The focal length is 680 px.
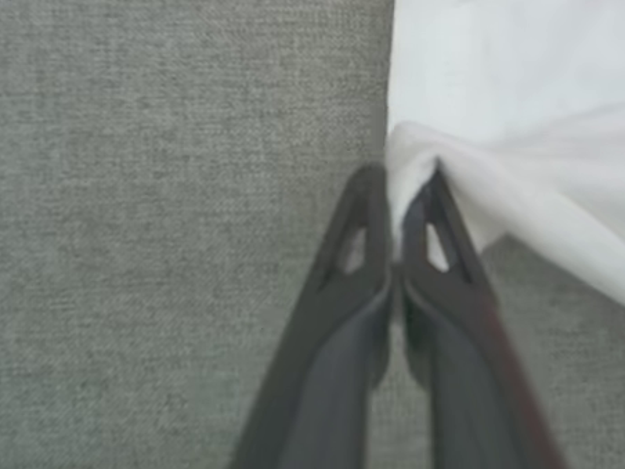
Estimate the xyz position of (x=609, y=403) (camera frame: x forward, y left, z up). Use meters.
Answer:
(0.163, -0.071, -0.040)

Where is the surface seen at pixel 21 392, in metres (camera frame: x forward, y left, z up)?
(0.147, 0.059, -0.031)

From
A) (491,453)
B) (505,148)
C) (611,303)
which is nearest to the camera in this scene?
(491,453)

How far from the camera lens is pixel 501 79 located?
13.7 cm

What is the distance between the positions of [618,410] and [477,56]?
0.093 meters

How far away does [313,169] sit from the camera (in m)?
0.147

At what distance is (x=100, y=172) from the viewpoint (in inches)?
5.62

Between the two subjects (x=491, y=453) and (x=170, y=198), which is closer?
(x=491, y=453)

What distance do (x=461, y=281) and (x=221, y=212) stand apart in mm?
75

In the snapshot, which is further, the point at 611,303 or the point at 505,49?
the point at 611,303

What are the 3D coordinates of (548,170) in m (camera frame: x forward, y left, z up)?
(0.129, -0.047, 0.013)

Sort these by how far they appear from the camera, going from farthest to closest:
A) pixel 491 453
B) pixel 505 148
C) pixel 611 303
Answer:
pixel 611 303, pixel 505 148, pixel 491 453

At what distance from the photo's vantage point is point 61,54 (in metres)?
0.139

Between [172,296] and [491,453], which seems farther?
[172,296]

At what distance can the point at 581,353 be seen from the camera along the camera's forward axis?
0.526 ft

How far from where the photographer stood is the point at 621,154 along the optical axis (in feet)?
0.440

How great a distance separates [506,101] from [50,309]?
0.340 feet

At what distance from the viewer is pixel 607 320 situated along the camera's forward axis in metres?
0.160

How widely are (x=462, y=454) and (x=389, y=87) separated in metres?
0.096

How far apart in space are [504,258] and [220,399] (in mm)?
70

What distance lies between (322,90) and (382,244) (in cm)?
6.8

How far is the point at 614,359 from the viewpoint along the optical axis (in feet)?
0.529

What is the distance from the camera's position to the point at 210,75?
143 millimetres
